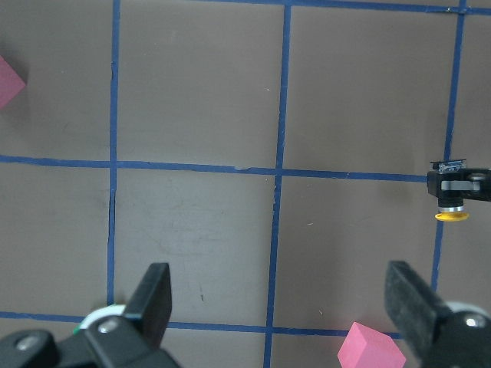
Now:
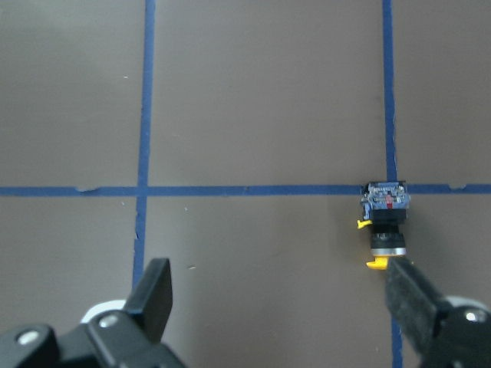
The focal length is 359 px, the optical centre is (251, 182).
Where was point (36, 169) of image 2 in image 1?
[205, 153]
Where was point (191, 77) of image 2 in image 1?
[315, 92]
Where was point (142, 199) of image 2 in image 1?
[278, 177]
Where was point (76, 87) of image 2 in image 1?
[232, 95]
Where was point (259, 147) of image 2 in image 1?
[360, 146]
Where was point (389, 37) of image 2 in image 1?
[457, 70]
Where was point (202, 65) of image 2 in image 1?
[323, 84]
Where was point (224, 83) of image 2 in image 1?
[338, 98]
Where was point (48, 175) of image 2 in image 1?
[214, 158]
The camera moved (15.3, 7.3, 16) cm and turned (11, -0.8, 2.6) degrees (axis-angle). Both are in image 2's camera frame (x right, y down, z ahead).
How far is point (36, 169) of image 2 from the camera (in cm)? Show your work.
In image 1: (205, 153)
Lens distortion: small
Corrected for the turn = (205, 153) rotated by (-11, 0.8, -2.6) degrees = (210, 224)
Parallax in x = 210 - 36 = 174 px
Pixels from centre = 210 - 251 = -41 px
Depth = (focal length * move right - pixels from centre * move ahead) / parallax = (359 * 15.3 - (-41) * 16) / 174 = (5492.7 - (-656)) / 174 = 6148.7 / 174 = 35.3 cm
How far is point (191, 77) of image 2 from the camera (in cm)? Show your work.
In image 1: (315, 92)
Lens distortion: small
Corrected for the turn = (315, 92) rotated by (-11, 0.8, -2.6) degrees = (316, 160)
Parallax in x = 316 - 191 = 125 px
Pixels from centre = 316 - 251 = 65 px
Depth = (focal length * move right - pixels from centre * move ahead) / parallax = (359 * 15.3 - 65 * 16) / 125 = (5492.7 - 1040) / 125 = 4452.7 / 125 = 35.6 cm
